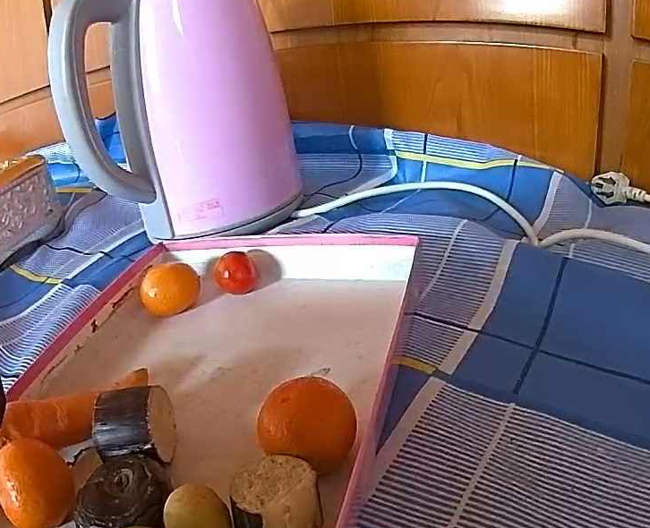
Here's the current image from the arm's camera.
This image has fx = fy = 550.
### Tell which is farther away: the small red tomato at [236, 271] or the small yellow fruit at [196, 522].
the small red tomato

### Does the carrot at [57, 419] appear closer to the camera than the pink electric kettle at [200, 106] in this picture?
yes

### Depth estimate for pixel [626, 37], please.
41.8 centimetres

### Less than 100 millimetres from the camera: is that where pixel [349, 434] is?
no

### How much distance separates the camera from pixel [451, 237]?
37.2 centimetres

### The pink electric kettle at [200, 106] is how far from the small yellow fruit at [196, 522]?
31.4 centimetres

